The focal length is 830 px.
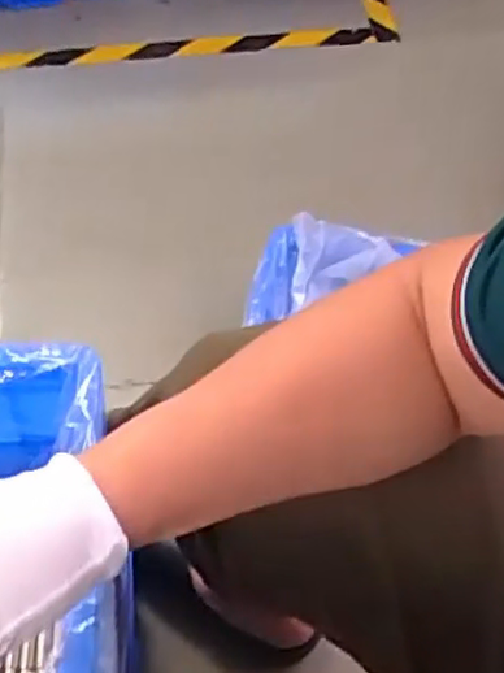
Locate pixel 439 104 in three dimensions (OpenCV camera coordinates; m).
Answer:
(0.294, -0.366, 1.303)

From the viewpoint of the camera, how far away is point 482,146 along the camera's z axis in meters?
1.308

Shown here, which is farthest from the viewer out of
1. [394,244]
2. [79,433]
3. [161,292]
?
[161,292]

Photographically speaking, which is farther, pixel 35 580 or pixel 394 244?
pixel 394 244

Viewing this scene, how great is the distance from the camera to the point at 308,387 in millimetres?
383

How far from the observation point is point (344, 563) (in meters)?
0.466

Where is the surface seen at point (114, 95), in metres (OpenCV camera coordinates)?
(-0.209, -0.368, 1.235)

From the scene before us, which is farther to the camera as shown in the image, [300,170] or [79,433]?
[300,170]

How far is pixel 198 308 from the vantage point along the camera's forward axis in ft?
3.883

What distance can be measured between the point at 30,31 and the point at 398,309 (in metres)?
1.180

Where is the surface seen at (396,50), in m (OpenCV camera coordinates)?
(0.235, -0.468, 1.342)

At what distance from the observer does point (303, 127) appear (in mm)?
1266

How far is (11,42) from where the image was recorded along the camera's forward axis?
1.384 meters

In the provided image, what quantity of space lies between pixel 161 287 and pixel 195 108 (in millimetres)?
291

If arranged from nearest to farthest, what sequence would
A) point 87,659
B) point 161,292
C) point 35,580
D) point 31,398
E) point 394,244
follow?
point 35,580 → point 87,659 → point 31,398 → point 394,244 → point 161,292

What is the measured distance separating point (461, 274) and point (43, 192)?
0.844 metres

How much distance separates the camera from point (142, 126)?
122.0 centimetres

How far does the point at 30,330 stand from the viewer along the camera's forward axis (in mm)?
1104

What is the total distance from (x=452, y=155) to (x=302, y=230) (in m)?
0.460

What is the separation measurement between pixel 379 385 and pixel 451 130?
3.249ft

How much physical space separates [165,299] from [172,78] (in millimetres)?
364

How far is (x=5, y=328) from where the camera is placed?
1087 millimetres

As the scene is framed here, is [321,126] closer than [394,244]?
No
